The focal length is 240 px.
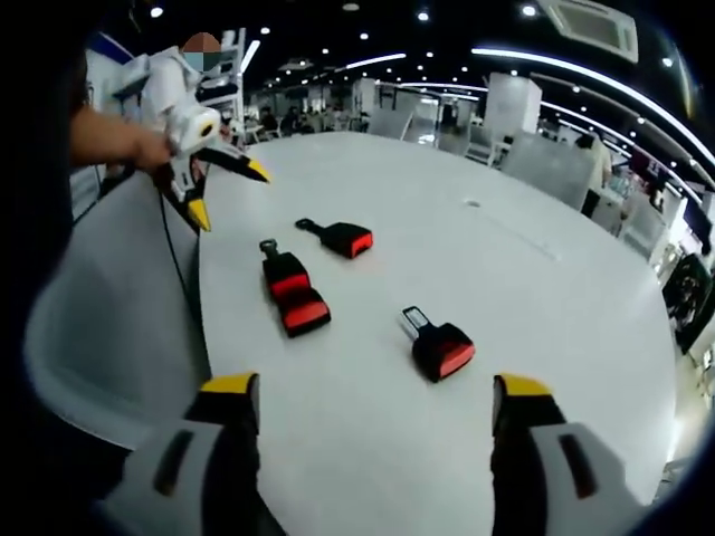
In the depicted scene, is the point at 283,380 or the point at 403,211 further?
the point at 403,211

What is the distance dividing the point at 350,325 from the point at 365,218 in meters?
0.256

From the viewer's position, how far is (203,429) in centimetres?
5.2

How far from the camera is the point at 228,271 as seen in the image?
0.316 meters

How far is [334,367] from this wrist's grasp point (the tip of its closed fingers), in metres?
0.098

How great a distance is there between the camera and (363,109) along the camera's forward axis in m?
4.809

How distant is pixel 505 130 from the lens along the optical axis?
346.4cm

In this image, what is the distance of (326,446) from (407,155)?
1089 mm

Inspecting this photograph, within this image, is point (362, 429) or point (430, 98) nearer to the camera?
point (362, 429)

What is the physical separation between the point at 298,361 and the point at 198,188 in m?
0.276

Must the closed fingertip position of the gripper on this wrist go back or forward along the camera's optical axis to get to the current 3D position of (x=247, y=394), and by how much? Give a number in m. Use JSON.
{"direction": "back", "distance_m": 0.046}

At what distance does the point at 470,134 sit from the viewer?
313.0 cm

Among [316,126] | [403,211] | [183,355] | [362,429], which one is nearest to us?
[362,429]

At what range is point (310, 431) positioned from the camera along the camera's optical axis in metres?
0.163

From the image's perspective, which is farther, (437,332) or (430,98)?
(430,98)

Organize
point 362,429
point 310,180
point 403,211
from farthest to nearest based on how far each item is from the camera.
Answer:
point 310,180 > point 403,211 > point 362,429

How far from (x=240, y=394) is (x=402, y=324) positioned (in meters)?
0.202

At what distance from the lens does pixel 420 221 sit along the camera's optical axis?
448 mm

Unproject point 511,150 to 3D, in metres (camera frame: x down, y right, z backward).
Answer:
(-0.616, 0.724, -0.895)

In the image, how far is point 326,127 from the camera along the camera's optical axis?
16.064 ft

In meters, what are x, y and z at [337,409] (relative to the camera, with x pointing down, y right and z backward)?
(0.118, -0.024, -0.181)

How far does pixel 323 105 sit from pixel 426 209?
670.9 cm

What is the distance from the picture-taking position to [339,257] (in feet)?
1.145

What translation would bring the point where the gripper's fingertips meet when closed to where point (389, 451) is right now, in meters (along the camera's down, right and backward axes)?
(0.083, 0.015, -0.027)

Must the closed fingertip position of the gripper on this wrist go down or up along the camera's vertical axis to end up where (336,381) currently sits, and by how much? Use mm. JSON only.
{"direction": "down", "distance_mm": 38}

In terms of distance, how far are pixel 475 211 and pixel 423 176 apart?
0.262 metres

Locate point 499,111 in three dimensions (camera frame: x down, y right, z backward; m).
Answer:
(-3.323, 2.739, -3.384)
